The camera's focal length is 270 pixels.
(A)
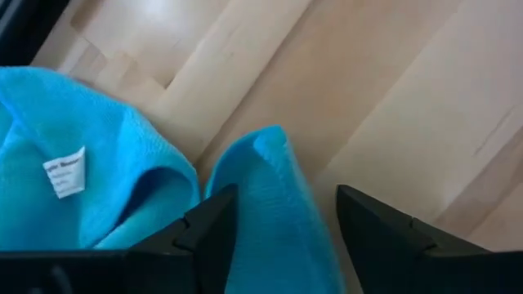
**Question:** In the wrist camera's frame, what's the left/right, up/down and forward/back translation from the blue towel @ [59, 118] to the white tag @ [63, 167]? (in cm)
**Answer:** 0.5 right; 2.7 down; 0.4 back

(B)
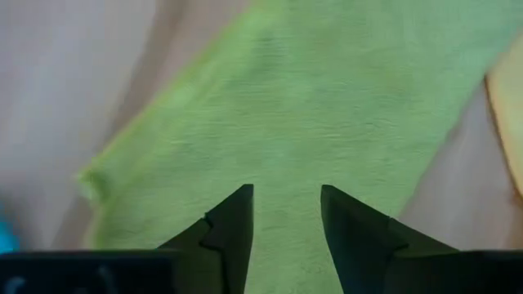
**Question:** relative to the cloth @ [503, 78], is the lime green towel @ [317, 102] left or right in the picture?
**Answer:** left

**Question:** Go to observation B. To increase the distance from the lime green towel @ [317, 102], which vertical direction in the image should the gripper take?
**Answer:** down

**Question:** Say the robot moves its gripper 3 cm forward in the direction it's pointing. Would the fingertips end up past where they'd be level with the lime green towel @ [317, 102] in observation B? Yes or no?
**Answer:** No

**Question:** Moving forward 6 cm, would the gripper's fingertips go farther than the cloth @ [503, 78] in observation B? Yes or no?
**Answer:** No

